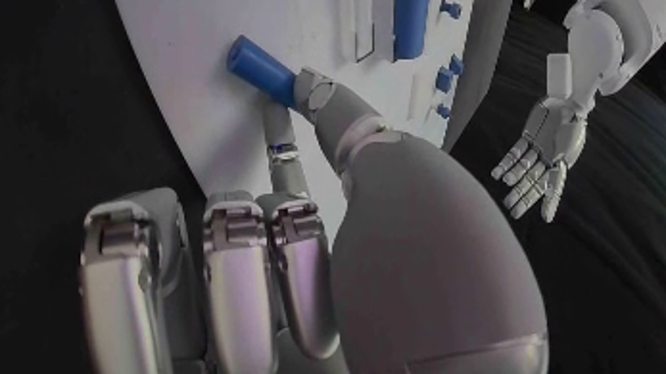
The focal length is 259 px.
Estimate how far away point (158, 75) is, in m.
0.091
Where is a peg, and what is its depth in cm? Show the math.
Location: (261, 69)
Edge pixels: (229, 48), (294, 95)
Span in pixels = √((294 - 229)² + (95 - 48)²) = 80 px
Real span ≈ 3.9 cm
Distance = focal length × real span / span in pixels = 259 × 3.9 / 80 = 12.6 cm
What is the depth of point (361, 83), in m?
0.202
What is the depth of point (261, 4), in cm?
11.6
